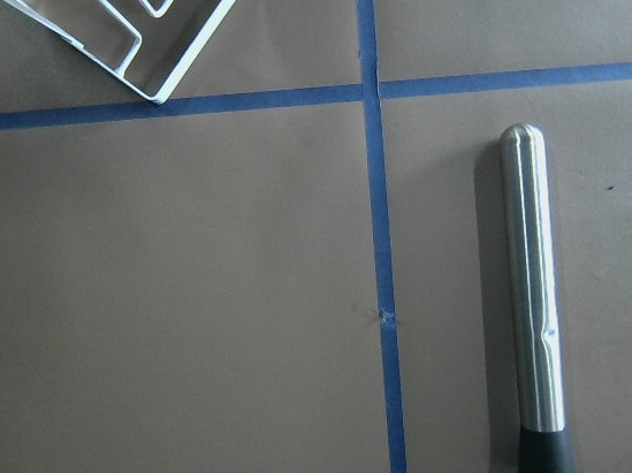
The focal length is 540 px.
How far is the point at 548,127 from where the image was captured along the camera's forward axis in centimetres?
31.0

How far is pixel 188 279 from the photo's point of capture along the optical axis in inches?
12.63

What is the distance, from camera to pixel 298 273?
1.047 ft

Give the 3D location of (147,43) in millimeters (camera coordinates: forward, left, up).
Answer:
(311, 97, 112)

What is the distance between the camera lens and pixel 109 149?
31.7 centimetres

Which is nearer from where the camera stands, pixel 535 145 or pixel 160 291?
pixel 535 145

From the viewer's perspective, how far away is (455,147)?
0.312 metres

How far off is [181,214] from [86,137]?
0.071m

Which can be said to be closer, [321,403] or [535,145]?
[535,145]

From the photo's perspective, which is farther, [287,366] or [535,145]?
[287,366]

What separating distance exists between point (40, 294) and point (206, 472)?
147 millimetres

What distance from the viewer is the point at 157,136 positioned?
0.316 metres

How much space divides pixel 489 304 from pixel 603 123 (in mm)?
125

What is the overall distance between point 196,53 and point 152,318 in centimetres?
15.8

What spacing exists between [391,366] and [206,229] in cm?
13.8

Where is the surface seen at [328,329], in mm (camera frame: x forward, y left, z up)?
(321, -8, -56)

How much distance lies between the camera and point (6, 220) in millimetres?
321

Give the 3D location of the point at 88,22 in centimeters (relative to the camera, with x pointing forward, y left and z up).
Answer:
(31.1, 13.2, 12.4)

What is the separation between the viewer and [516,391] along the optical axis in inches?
12.62

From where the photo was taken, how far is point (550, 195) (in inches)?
12.32

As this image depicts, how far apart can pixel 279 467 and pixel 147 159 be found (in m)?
0.201
